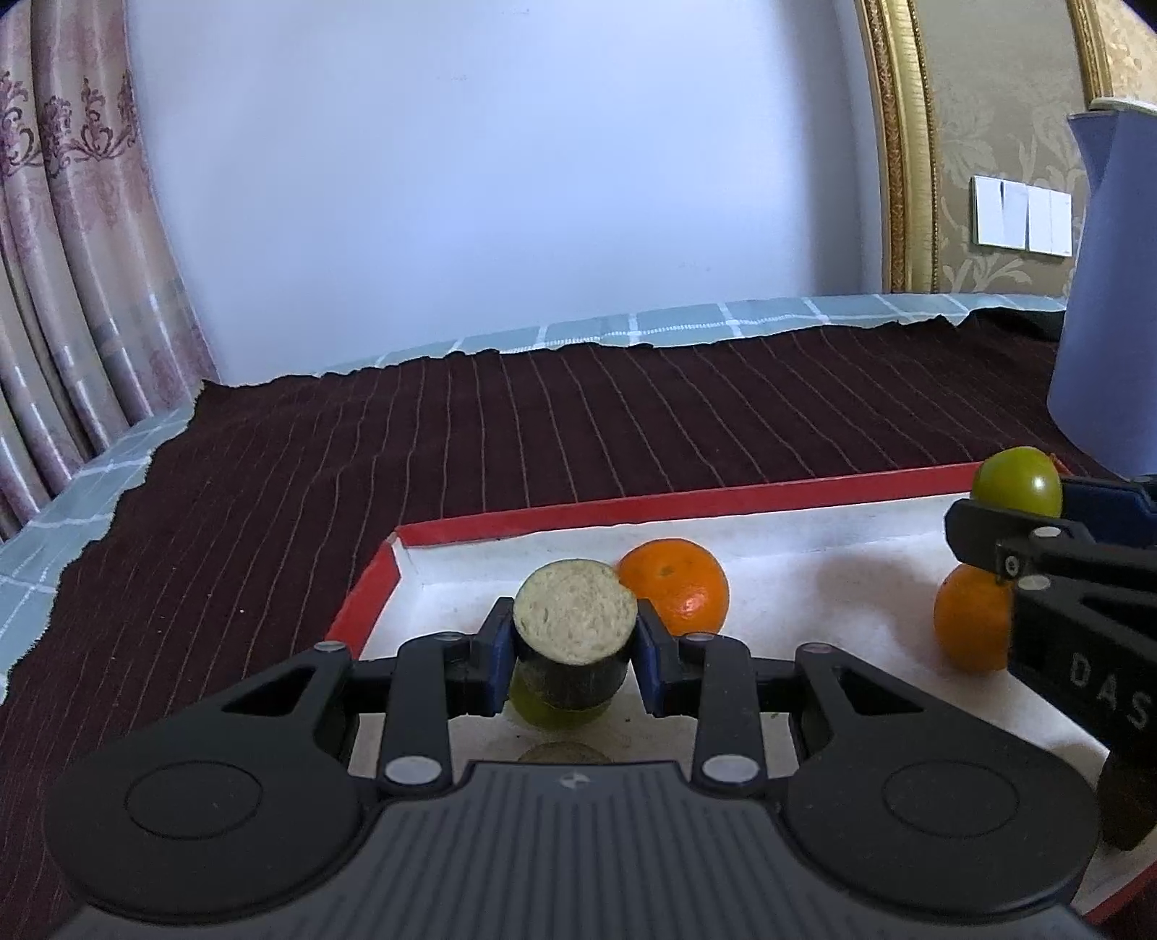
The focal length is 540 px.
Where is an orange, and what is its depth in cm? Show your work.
Position in the image: (677, 575)
Endpoints: (642, 544), (722, 625)
Span in the image = √((722 - 642)² + (625 - 544)²) = 114 px
Actual span ≈ 4.1 cm
Depth = focal length × actual span / span in the image = 540 × 4.1 / 114 = 19.4 cm
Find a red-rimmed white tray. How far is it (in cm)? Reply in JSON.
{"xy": [845, 562], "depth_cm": 20.5}
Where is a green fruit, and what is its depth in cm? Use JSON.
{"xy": [1018, 478], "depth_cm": 11.4}
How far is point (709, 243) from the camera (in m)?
0.683
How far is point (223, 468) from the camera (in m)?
0.396
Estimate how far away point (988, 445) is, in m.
0.249
